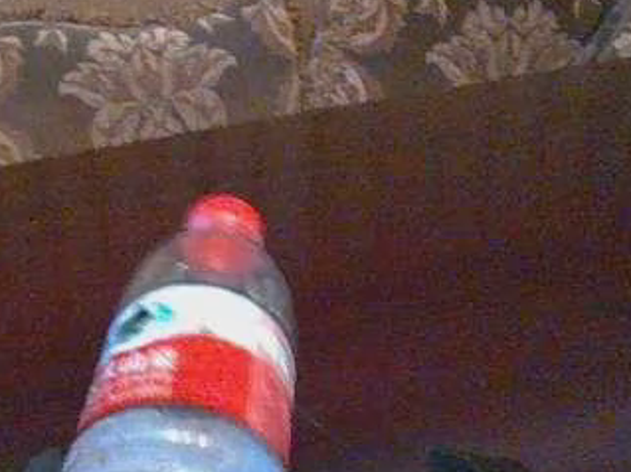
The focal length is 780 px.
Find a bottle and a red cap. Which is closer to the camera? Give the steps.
Bottle: at (184, 443), depth ≈ 20.3 cm
Red cap: at (218, 212), depth ≈ 31.8 cm
Comparison: 20.3 < 31.8
Closer to the camera: bottle
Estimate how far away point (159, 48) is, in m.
1.40
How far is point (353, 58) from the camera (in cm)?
141.8
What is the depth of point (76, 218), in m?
0.42
